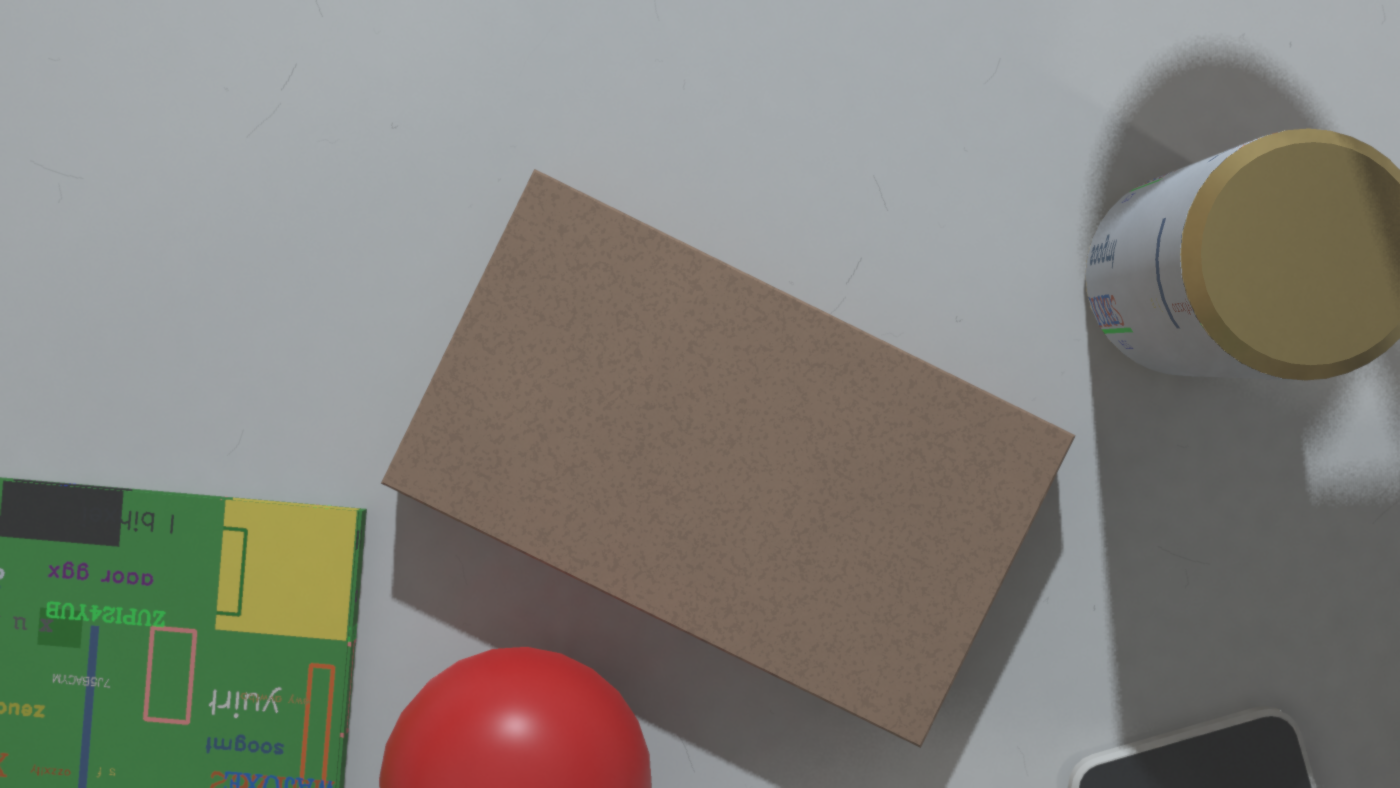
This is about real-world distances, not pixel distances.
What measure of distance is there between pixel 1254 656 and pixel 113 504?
1.239 ft

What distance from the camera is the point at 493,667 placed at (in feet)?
1.73

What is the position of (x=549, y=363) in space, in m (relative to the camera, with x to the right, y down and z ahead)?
(-0.047, -0.009, 0.547)

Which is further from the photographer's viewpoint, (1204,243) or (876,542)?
(876,542)

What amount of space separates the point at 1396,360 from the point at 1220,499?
0.07m

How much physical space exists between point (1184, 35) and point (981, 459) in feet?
0.52

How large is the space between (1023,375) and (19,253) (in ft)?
1.09

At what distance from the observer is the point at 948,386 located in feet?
1.79

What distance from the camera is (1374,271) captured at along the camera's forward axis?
0.46m

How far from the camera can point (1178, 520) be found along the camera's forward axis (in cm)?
58.1

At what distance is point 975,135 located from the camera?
57.8 cm

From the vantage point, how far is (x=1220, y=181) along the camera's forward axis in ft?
1.50

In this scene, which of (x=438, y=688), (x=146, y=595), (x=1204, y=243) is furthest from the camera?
(x=146, y=595)

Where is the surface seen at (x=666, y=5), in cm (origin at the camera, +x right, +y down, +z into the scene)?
(-1.1, -12.8, 57.7)

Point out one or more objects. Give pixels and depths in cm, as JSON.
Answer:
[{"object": "can", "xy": [1255, 262], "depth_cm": 45.7}]

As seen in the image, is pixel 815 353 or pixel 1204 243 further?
pixel 815 353

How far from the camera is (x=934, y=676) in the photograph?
54.9 centimetres

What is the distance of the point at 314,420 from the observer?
580mm
